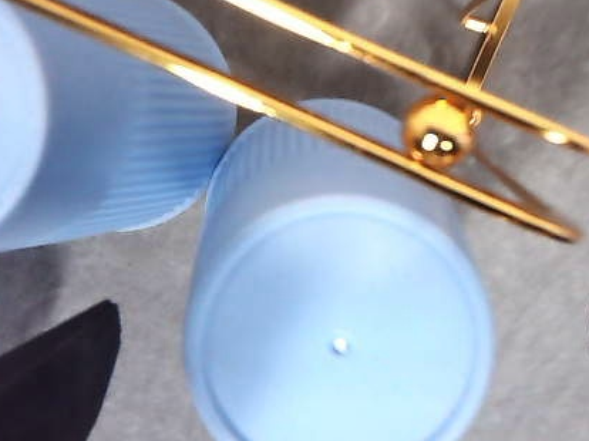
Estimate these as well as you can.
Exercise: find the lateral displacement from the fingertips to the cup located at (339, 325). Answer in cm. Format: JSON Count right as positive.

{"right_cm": -0.4}

